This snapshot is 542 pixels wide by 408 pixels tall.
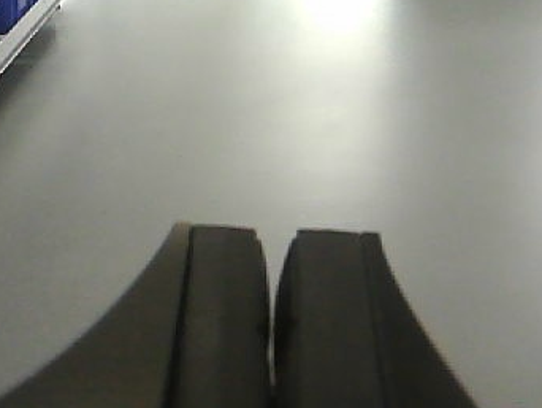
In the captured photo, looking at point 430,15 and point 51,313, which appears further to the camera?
point 430,15

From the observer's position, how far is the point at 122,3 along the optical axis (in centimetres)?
309.2

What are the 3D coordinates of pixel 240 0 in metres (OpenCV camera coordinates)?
(-0.124, -0.817, 3.084)

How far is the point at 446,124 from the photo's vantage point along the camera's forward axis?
2.167 m

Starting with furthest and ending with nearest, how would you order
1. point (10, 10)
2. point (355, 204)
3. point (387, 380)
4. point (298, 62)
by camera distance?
point (298, 62) → point (10, 10) → point (355, 204) → point (387, 380)

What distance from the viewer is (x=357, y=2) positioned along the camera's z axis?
9.918ft

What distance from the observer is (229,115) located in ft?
7.368

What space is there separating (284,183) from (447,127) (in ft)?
1.731

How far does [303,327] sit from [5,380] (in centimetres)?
146.7

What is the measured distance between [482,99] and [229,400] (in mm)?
2313

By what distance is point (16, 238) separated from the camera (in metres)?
1.774

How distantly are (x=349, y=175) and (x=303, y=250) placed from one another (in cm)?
185.6

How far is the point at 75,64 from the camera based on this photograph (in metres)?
2.597

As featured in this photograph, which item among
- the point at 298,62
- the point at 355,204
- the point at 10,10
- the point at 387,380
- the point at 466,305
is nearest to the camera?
the point at 387,380

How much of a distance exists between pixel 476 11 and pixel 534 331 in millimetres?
1719

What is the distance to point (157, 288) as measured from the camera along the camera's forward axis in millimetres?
108

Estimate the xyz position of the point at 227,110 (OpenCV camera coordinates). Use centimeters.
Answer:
(-12.8, -27.4, 227.6)

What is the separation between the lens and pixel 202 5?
9.977ft

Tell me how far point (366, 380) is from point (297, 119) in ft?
7.021

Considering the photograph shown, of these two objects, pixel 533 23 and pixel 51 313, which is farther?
pixel 533 23

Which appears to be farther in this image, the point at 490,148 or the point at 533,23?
the point at 533,23

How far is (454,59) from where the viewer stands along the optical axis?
253.6cm

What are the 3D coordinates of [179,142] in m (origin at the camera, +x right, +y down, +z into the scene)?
(-0.249, -0.168, 2.126)
